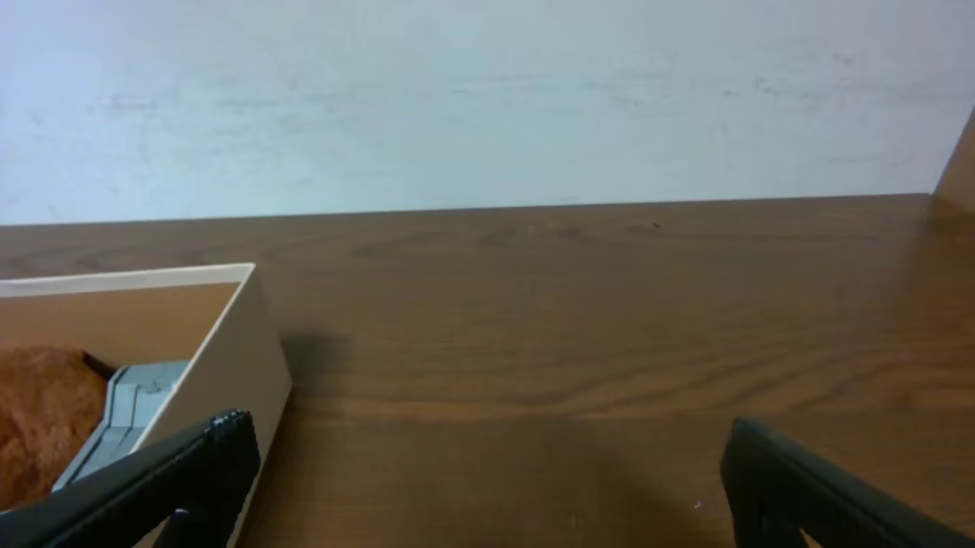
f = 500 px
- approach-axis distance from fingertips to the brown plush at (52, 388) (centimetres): 13.1
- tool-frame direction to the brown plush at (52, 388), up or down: down
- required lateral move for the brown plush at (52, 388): left
